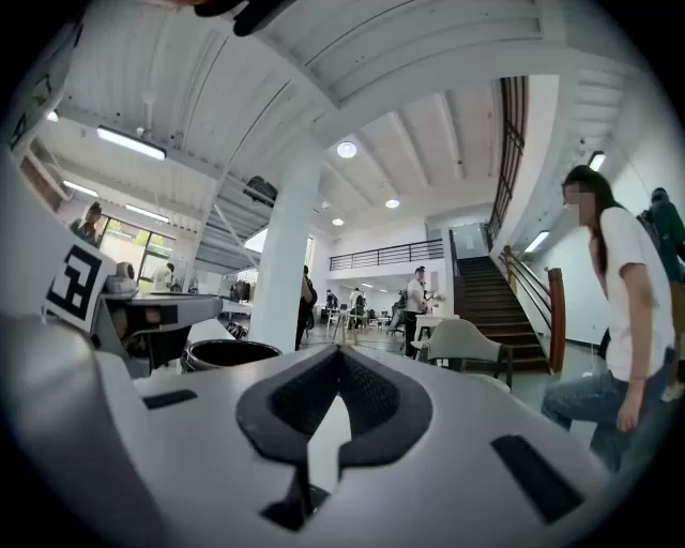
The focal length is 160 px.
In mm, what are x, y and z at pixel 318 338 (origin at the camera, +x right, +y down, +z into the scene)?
(-557, 1683, 3722)

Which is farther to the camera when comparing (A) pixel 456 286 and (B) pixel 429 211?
(B) pixel 429 211

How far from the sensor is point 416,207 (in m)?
6.25

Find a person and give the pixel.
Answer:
[621, 321]

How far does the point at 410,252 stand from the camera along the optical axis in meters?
6.05

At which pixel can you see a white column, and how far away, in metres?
[287, 246], 1.042 metres

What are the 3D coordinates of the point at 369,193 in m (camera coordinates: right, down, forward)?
(1.282, -3.449, 6.864)

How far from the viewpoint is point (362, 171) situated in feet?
18.65

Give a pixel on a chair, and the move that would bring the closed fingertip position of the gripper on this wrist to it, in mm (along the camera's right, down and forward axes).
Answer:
(466, 343), offset (814, 425, 735)

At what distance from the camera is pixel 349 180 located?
5.91 meters

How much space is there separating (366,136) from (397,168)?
1.83 m

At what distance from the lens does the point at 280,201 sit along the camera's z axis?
3.688 ft

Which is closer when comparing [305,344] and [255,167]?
[255,167]

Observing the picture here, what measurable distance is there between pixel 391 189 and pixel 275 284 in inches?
278.29

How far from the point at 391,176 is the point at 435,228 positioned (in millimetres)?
2796

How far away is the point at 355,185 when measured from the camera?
6.29 meters

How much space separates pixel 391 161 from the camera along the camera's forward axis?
5.24 meters

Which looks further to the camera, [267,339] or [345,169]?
[345,169]

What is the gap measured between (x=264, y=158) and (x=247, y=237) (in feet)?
3.67

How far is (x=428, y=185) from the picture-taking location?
19.837ft
